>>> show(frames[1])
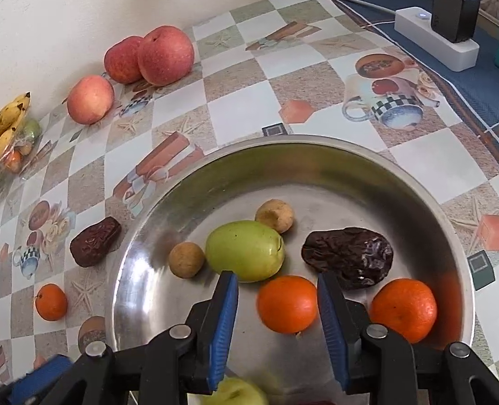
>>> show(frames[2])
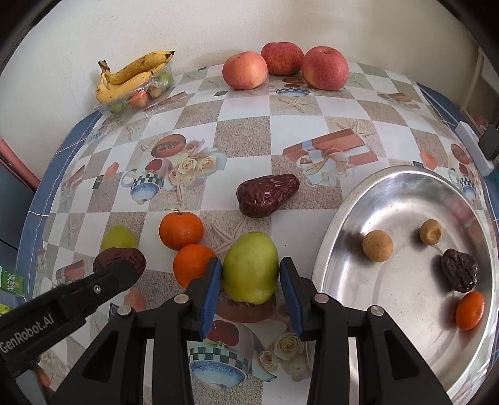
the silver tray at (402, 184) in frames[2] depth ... 0.132 metres.
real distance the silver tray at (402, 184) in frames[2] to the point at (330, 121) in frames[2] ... 0.113 metres.
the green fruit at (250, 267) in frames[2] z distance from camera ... 0.115 metres.
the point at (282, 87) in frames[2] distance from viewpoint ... 0.255 metres.
